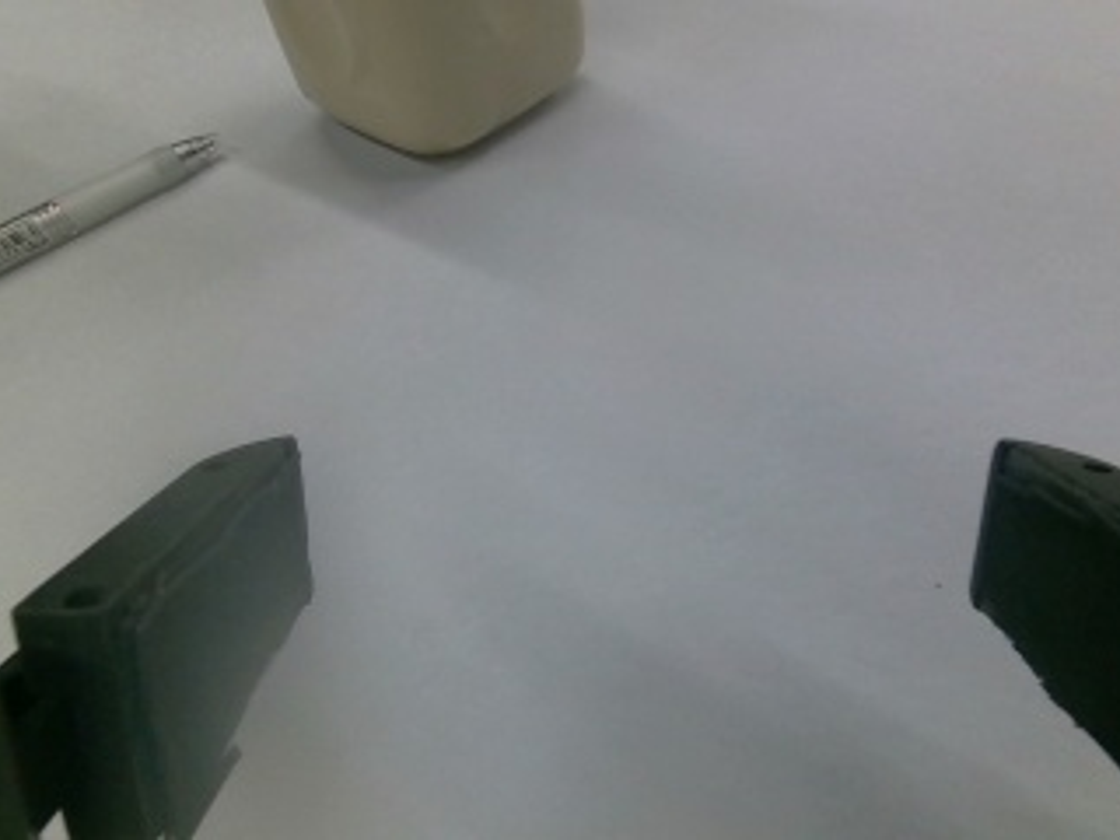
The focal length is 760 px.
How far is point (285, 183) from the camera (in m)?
0.242
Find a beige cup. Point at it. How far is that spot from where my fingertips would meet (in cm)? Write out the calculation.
Where the fingertips would meet: pixel (629, 463), depth ~ 11.2 cm
Beige cup: pixel (425, 71), depth ~ 21.3 cm
Ahead = object depth - fingertip depth = 21.3 - 11.2 = 10.1 cm
Right of the fingertips ~ -4.9 cm
Down from the fingertips ~ -10.4 cm
Total distance = sqrt(ahead**2 + right**2 + down**2) = sqrt(10.1**2 + (-4.9)**2 + (-10.4)**2) = 15.3 cm
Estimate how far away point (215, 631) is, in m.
0.072
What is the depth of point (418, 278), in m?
0.206
